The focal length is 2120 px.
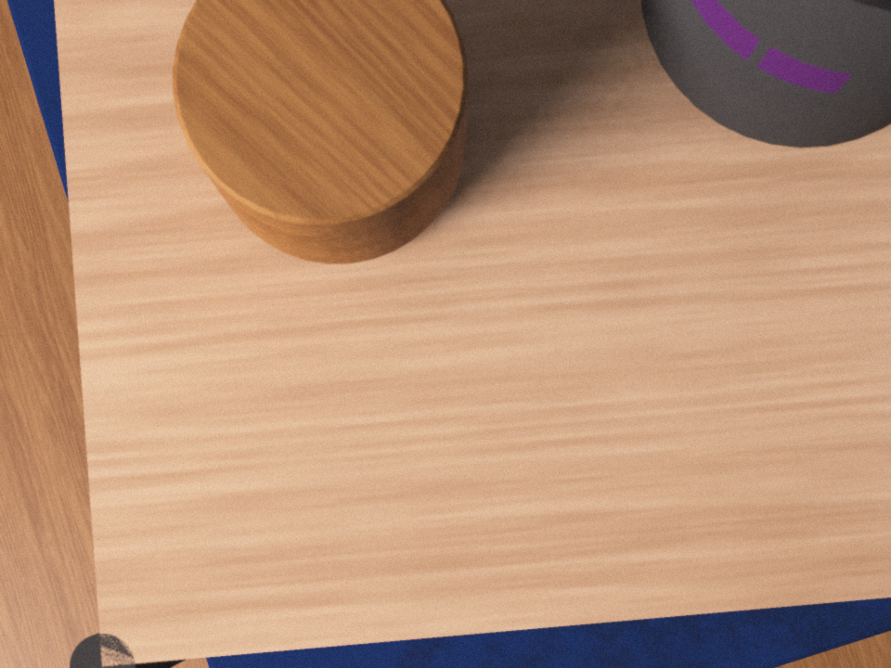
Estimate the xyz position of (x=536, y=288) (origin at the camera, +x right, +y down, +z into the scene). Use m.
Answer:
(0.018, -0.009, 0.428)

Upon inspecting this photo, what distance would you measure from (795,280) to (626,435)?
0.05 meters

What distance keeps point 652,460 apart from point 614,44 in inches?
3.35

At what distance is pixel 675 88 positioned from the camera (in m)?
0.43

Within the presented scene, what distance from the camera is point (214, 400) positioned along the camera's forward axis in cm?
42.7

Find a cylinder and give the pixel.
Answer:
[326,118]

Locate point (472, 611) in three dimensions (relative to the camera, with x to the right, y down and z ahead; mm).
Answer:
(5, 55, 423)

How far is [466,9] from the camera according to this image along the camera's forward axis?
433 mm

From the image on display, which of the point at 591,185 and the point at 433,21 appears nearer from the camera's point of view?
the point at 433,21

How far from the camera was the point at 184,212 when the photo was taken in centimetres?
43.0

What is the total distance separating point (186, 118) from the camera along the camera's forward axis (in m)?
0.37

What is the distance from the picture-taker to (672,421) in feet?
1.40

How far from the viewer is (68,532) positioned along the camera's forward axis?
1.63m

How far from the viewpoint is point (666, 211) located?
16.91 inches

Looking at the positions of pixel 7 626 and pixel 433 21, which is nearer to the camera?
pixel 433 21

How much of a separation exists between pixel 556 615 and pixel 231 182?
0.375 ft

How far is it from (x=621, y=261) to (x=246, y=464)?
8.6 centimetres

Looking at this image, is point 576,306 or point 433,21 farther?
point 576,306
